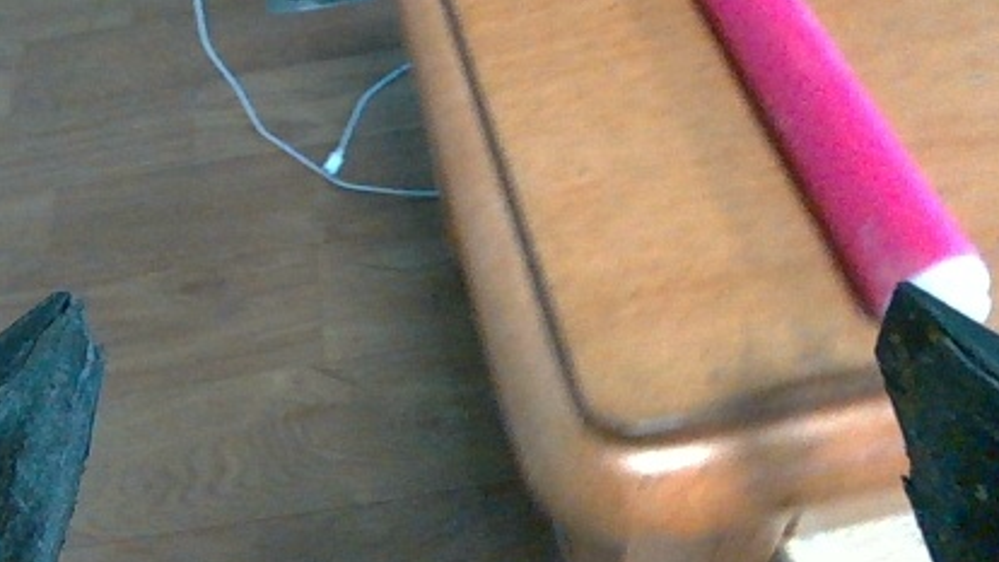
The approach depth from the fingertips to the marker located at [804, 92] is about 7.1 centimetres.
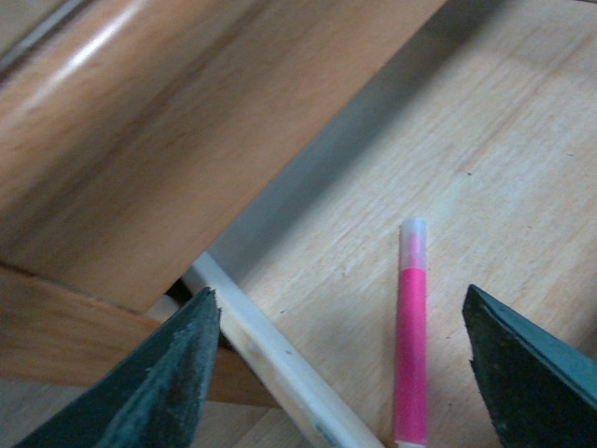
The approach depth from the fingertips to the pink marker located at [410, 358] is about 6.2 centimetres.
